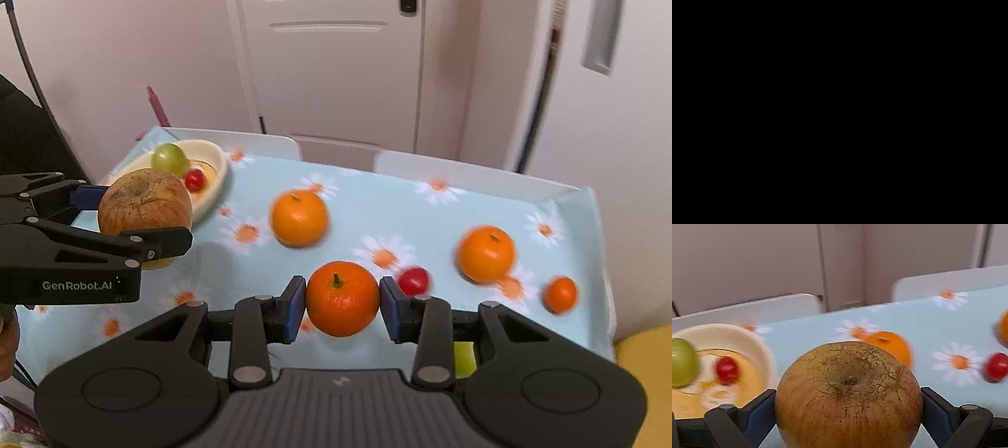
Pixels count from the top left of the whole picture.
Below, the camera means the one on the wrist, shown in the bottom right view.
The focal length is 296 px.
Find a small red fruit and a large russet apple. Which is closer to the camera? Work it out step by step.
Small red fruit: pixel (727, 368), depth ~ 29.7 cm
Large russet apple: pixel (848, 407), depth ~ 11.3 cm
Compare the depths: 11.3 < 29.7
Answer: large russet apple
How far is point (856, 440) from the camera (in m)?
0.109
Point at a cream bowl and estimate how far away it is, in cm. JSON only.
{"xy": [758, 348], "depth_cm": 31.6}
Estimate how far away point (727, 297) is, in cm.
131.3
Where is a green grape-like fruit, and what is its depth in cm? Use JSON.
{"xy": [677, 362], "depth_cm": 27.9}
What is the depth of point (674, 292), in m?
1.211
